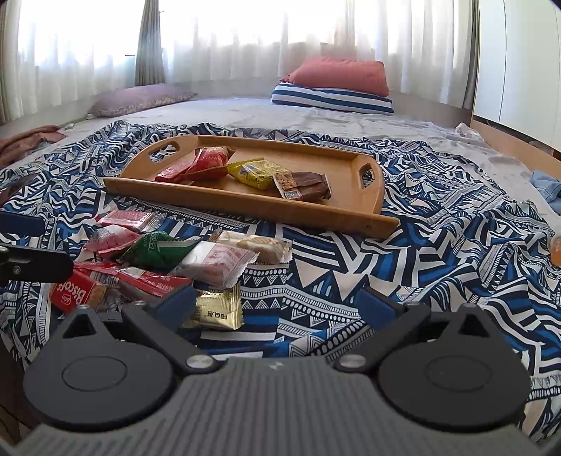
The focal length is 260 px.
pixel (205, 118) → the gold pack at (217, 310) length (inches) ... 33.0
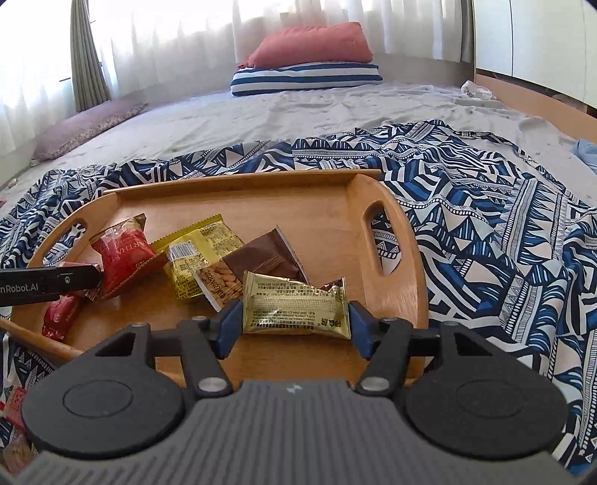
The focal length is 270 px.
the gold packet at (297, 308) → the patterned blanket at (504, 231) length (inches) ... 8.8
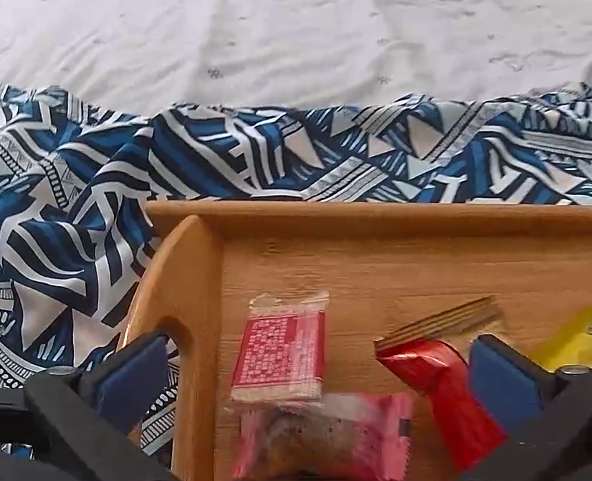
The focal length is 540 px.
the red-and-white packet at (280, 358) → pixel (345, 460) length (inches) ... 2.0
